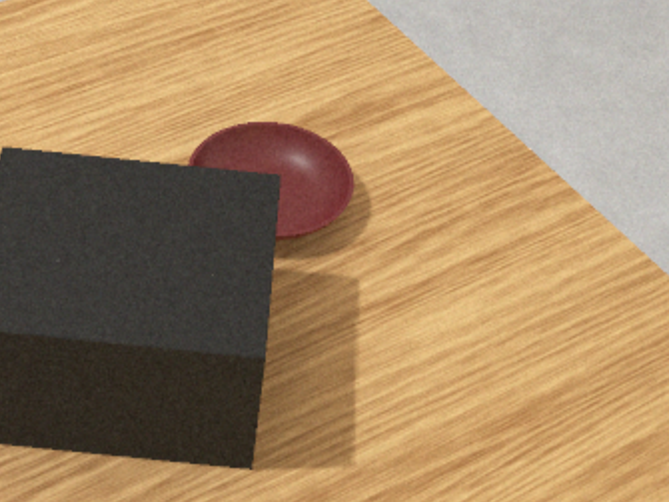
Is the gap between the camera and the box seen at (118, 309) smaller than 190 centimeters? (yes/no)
Yes.

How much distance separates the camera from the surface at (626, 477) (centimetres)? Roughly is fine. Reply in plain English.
The surface at (626, 477) lies at roughly 87 centimeters from the camera.

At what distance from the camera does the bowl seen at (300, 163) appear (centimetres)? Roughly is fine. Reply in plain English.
Along the camera's viewing axis, the bowl seen at (300, 163) is 101 centimeters out.

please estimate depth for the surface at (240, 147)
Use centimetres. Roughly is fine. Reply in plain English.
Relative to the camera, the surface at (240, 147) sits at a depth of 101 centimeters.

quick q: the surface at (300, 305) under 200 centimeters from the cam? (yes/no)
Yes.

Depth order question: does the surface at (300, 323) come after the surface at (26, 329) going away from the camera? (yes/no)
Yes.

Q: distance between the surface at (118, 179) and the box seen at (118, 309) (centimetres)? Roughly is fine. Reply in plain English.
The estimated distance from the box seen at (118, 309) to the surface at (118, 179) is 10 centimeters.

